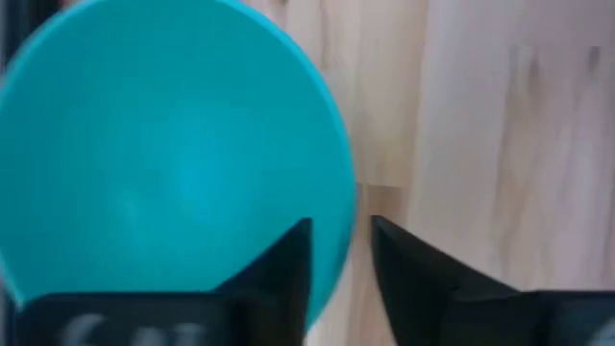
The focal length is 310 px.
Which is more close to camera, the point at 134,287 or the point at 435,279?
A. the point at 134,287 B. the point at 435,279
B.
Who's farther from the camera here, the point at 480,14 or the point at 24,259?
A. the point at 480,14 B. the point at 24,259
A.
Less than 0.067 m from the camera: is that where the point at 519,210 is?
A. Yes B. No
B.
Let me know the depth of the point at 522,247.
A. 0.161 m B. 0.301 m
A.
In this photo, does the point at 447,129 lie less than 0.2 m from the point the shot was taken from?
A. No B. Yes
B.
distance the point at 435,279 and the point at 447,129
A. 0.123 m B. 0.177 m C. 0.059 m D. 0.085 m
A.
